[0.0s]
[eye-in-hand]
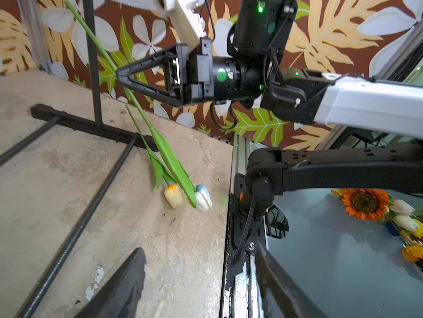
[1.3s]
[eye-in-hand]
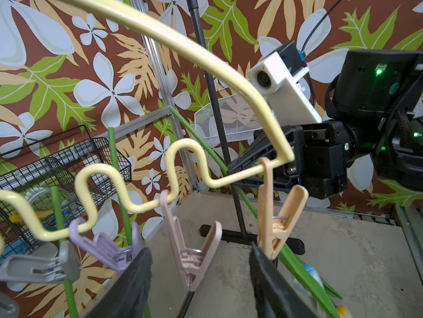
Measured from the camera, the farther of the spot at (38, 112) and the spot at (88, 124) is the spot at (88, 124).
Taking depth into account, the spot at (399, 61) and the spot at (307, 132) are 4 in apart.
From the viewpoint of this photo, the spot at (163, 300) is 18 in away.
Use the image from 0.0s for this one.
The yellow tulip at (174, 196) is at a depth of 14 in.
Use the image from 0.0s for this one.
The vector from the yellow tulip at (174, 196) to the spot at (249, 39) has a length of 11 in.
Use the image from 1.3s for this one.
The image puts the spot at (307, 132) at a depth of 8 in.
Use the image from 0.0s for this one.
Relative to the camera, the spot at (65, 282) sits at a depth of 9 in.
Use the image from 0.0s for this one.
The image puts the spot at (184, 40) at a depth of 9 in.
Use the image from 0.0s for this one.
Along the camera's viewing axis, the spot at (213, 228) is 15 in out.
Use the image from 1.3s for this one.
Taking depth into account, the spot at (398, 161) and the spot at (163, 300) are 21 in apart.
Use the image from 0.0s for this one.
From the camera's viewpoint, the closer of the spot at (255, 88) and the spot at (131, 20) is the spot at (255, 88).
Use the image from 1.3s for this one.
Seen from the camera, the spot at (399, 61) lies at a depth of 7 in.
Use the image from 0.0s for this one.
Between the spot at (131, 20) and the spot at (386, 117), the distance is 25 in.
